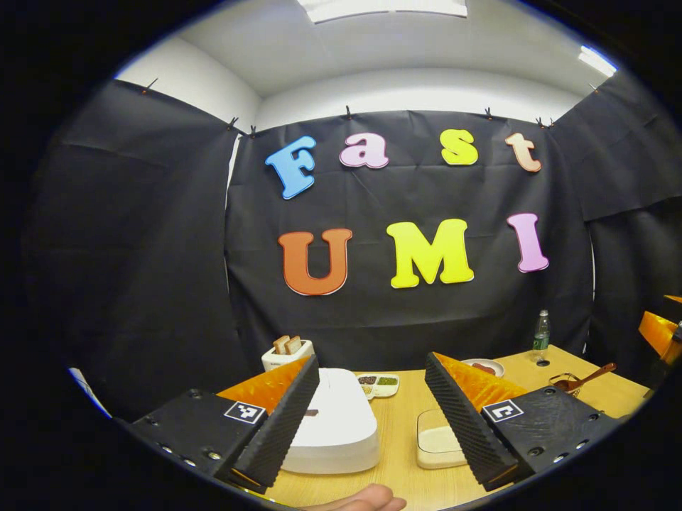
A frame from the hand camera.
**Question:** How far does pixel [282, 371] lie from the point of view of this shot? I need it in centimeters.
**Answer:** That's 12 cm.

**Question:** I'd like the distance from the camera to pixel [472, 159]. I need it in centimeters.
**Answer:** Somewhere near 82 cm.

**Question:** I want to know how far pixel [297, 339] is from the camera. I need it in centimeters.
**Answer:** 71 cm or so.

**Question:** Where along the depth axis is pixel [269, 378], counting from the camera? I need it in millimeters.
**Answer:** Depth: 107 mm.

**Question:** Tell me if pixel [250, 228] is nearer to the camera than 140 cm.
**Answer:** Yes

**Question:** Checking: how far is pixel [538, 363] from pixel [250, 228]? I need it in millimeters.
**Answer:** Best guess: 1313 mm.

